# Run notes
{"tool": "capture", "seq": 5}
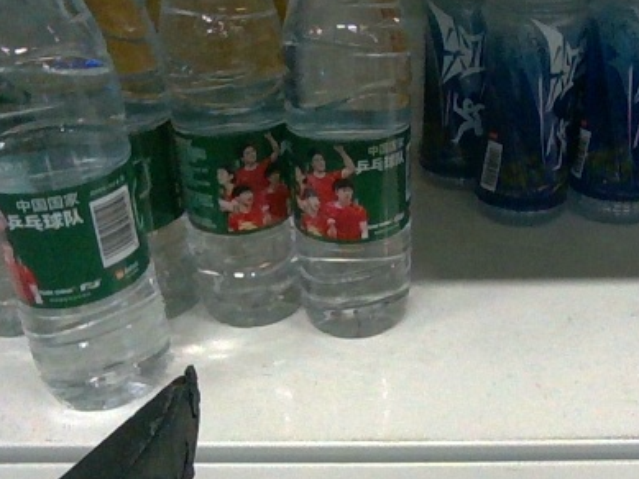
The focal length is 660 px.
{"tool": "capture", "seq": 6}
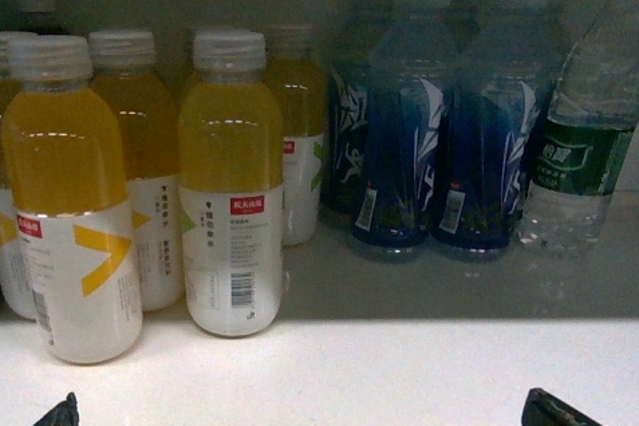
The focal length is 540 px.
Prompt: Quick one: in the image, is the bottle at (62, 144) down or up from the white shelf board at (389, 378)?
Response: up

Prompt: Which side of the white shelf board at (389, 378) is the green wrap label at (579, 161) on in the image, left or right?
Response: right

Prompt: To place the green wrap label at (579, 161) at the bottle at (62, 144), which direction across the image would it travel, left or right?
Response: left

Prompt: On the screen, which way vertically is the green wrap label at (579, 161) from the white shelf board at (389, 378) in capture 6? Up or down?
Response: up

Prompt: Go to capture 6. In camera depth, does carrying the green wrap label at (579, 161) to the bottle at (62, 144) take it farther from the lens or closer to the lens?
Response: closer

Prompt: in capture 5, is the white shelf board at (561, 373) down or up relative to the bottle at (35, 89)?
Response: down

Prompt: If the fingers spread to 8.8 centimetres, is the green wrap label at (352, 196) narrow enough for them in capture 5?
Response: yes

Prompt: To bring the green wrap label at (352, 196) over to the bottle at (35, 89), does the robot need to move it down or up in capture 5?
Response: up

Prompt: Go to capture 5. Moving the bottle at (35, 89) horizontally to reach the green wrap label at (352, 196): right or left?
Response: right

